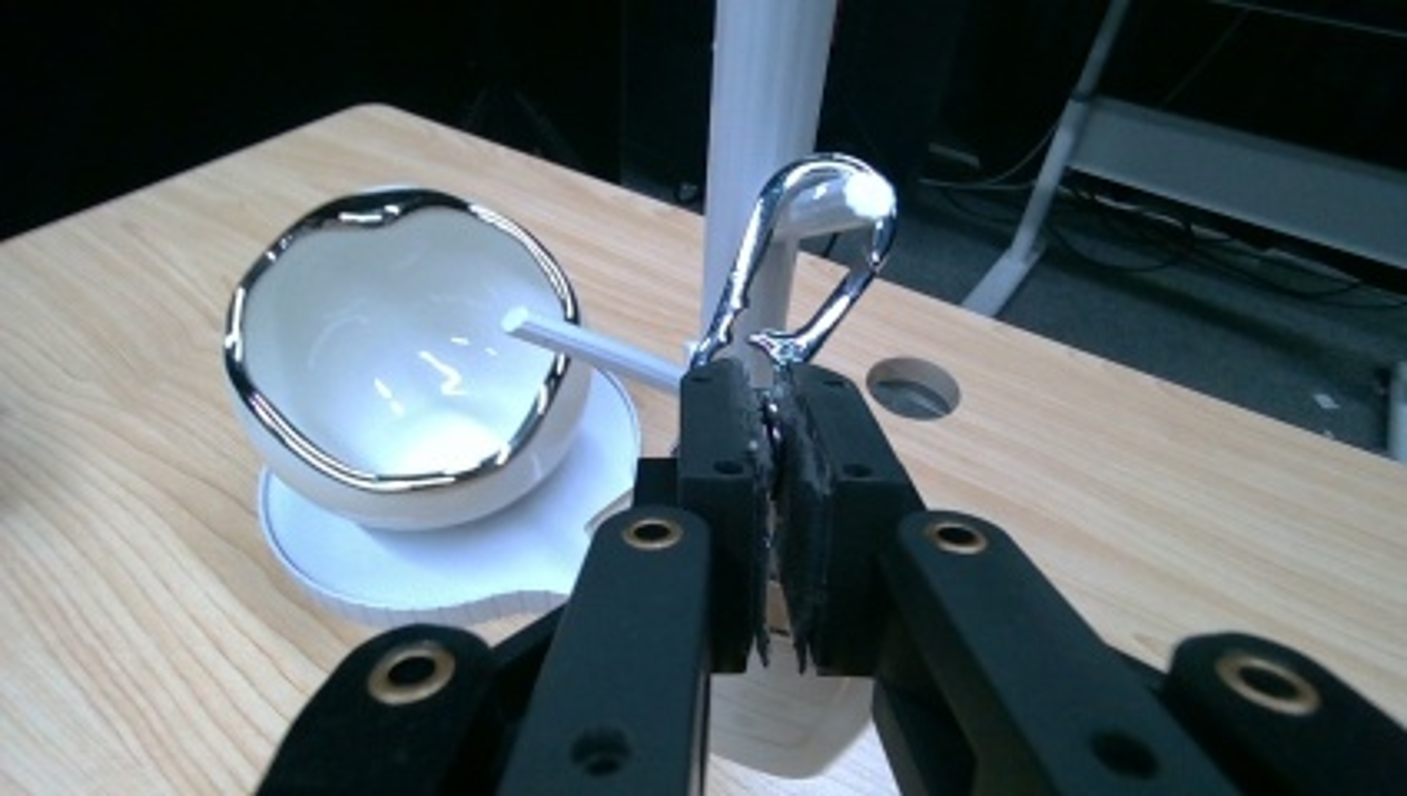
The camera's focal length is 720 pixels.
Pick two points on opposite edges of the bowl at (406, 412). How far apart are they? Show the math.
Real size ≈ 12.5 cm
Opposite edges: (376, 190), (435, 526)
Apparent size = √((435 − 376)² + (526 − 190)²) = 341 px
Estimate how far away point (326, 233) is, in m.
0.265
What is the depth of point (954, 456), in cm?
35.3
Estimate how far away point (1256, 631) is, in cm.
28.8
